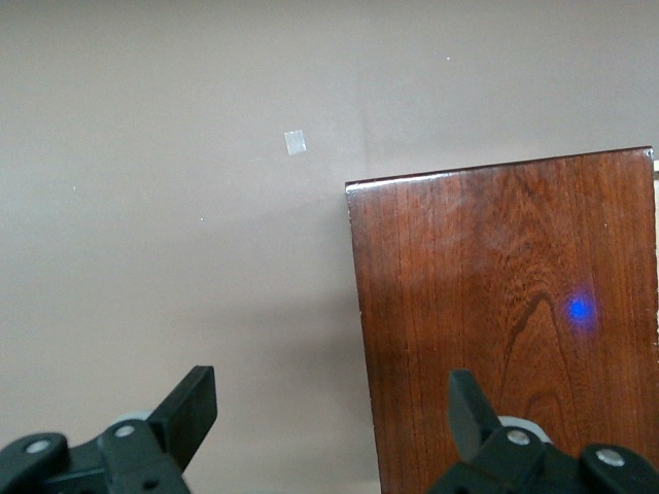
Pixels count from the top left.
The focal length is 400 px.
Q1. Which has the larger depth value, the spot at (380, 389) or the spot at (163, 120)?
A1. the spot at (163, 120)

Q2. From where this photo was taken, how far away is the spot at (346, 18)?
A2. about 52.2 centimetres

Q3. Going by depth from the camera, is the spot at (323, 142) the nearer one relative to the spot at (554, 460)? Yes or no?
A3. no

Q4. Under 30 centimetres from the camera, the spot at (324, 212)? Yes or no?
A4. no

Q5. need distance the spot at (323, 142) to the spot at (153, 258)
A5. about 28.9 centimetres

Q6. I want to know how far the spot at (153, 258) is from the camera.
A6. about 56.3 centimetres

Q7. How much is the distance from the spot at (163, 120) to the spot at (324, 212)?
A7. about 25.4 centimetres

